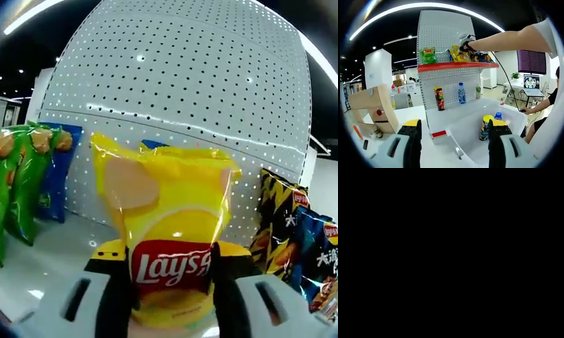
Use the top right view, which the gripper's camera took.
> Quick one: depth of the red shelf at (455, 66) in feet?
~1.4 ft
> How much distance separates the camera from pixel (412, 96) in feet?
~7.5 ft
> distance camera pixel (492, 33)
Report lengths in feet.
~8.4 ft
